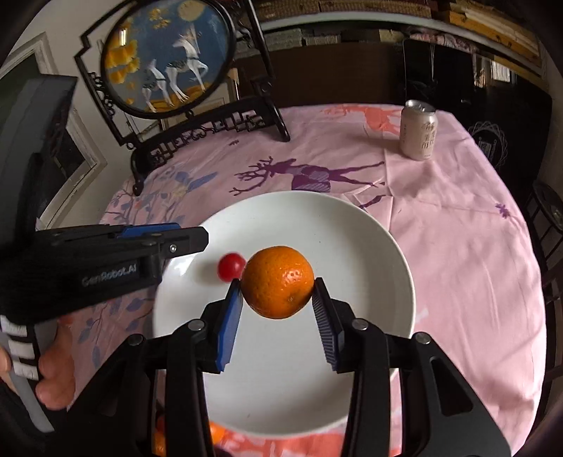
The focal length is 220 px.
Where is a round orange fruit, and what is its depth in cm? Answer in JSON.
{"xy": [278, 278], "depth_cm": 10.5}
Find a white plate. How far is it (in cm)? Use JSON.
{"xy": [278, 387], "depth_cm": 15.1}
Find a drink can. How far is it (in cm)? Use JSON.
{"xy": [419, 121], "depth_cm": 24.5}
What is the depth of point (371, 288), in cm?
18.6
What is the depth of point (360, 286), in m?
0.193
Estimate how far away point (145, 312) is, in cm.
23.2
